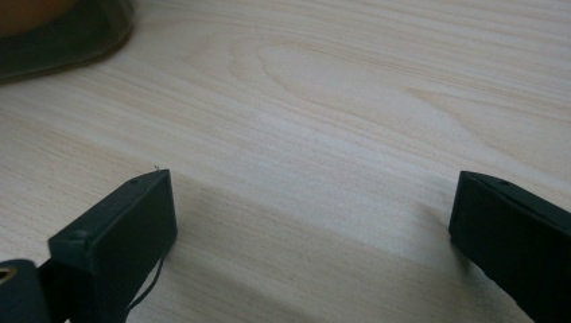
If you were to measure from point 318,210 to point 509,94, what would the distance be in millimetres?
99

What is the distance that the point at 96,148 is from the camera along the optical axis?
11.4cm

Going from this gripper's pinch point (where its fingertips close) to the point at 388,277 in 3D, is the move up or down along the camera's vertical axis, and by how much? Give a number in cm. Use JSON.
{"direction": "down", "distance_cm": 3.0}

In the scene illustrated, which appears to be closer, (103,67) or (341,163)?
(341,163)

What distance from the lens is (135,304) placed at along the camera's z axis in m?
0.088

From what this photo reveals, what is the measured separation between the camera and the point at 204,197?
0.104 m

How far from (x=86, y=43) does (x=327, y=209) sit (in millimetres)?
135

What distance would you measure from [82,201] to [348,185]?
0.095 m

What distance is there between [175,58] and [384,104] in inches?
3.80

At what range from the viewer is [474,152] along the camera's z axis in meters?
0.112

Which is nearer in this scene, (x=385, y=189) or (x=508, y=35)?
(x=385, y=189)

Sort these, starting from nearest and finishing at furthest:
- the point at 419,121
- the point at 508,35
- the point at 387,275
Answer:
the point at 387,275 → the point at 419,121 → the point at 508,35

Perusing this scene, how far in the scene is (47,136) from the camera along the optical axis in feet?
0.384

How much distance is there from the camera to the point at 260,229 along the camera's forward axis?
0.099 meters

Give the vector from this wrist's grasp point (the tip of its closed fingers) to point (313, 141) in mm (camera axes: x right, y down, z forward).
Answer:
(2, -14, 2)

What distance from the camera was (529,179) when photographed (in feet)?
0.349

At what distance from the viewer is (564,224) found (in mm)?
59

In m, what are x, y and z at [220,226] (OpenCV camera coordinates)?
(-0.022, 0.022, 0.099)

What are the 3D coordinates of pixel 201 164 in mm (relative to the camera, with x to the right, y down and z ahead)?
(-31, 1, 110)

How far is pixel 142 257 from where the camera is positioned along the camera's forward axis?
68 mm

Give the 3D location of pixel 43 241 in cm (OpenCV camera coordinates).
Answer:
(-8.1, 2.7, 9.8)

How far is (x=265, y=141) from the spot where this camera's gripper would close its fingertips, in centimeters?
2.2

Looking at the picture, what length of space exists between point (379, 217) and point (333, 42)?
0.086 m

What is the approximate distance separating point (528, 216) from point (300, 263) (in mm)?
60

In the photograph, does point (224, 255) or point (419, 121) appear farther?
point (419, 121)

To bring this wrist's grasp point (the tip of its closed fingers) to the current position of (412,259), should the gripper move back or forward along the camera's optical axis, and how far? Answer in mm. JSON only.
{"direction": "back", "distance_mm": 18}

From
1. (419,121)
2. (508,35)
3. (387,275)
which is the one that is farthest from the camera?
(508,35)
